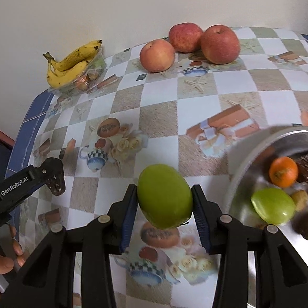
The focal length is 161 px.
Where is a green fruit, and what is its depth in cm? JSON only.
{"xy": [165, 195], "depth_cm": 10.0}
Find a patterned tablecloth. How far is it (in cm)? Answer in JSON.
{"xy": [190, 109], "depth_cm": 24.1}
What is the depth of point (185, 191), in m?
0.104
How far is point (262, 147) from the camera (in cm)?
15.7
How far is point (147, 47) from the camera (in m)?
0.274
